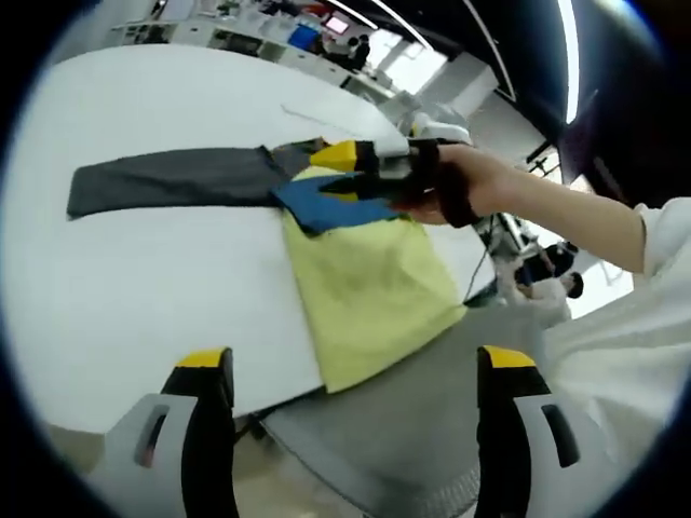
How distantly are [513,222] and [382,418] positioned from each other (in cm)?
112.3

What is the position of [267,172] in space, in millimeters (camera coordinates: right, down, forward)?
(-131, -123, 312)

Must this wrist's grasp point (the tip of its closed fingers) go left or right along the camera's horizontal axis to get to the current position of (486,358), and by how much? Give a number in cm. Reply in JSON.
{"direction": "right", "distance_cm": 6.4}

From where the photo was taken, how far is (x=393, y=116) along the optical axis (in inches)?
88.72

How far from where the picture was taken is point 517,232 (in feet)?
2.95

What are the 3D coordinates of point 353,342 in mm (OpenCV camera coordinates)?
(-1, 97, 238)

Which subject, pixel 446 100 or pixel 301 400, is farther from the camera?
pixel 446 100

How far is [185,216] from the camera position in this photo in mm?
202

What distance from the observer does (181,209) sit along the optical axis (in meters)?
0.20

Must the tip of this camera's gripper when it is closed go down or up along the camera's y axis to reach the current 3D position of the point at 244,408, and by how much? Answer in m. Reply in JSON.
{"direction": "down", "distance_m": 0.079}

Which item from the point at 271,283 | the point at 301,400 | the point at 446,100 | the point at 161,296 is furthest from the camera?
the point at 446,100

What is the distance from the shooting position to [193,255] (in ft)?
0.62

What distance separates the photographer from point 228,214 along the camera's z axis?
24.0cm

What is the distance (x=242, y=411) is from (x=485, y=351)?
18.5 cm

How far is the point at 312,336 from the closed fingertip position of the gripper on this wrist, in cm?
11.0

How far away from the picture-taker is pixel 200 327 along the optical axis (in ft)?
0.53

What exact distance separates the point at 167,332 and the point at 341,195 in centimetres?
23.3

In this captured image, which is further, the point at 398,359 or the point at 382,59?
the point at 382,59

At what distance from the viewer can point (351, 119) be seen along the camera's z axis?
28.94 inches

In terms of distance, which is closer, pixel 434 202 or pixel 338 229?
pixel 434 202

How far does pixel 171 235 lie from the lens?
0.18 m

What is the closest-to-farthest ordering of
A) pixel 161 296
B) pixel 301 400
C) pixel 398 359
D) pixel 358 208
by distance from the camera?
pixel 161 296 → pixel 301 400 → pixel 398 359 → pixel 358 208

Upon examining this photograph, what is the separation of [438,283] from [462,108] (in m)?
4.58

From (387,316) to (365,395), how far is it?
0.11 meters

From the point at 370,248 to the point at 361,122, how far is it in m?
0.66

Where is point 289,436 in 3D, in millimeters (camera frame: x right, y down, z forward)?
(-56, 158, 146)

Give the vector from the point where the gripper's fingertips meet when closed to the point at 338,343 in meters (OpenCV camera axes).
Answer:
(-0.014, 0.042, 0.099)
